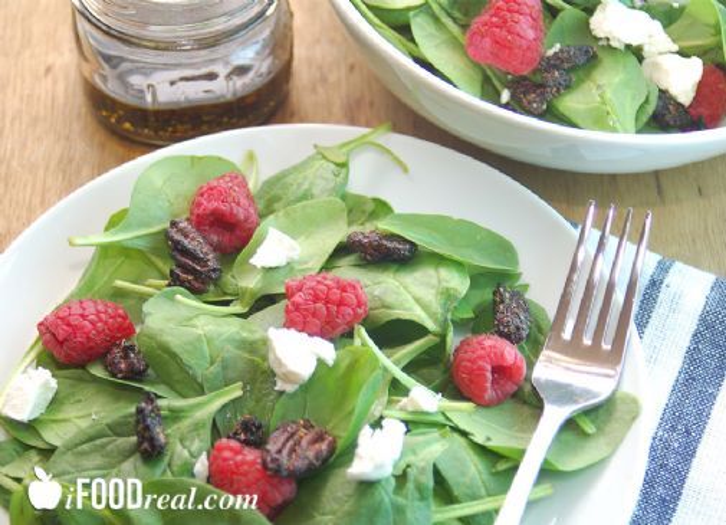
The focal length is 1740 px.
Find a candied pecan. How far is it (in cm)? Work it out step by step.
Pixel: (191, 258)
Edge pixels: (176, 219), (203, 292)
Apparent size = √((203 − 176)² + (292 − 219)²) = 78 px
True size ≈ 2.3 cm
Distance from the camera = focal length × true size ÷ apparent size = 1740 × 2.3 ÷ 78 = 51.3 cm
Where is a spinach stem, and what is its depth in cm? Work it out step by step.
Pixel: (485, 505)
Edge pixels: (433, 517), (554, 489)
Apparent size = √((554 − 433)² + (517 − 489)²) = 124 px
True size ≈ 3.3 cm
Distance from the camera = focal length × true size ÷ apparent size = 1740 × 3.3 ÷ 124 = 46.3 cm
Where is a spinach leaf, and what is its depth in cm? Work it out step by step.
Pixel: (121, 442)
Edge pixels: (49, 471), (242, 394)
Apparent size = √((242 − 49)² + (471 − 394)²) = 208 px
True size ≈ 5.5 cm
Distance from the camera = focal length × true size ÷ apparent size = 1740 × 5.5 ÷ 208 = 46.0 cm
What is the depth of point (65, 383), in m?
0.49
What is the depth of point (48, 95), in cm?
62.0
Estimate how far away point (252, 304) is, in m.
0.51
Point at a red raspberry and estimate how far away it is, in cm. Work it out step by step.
Pixel: (85, 330)
Edge pixels: (42, 338), (130, 320)
Apparent size = √((130 − 42)² + (338 − 320)²) = 90 px
True size ≈ 2.5 cm
Distance from the camera = focal length × true size ÷ apparent size = 1740 × 2.5 ÷ 90 = 48.3 cm
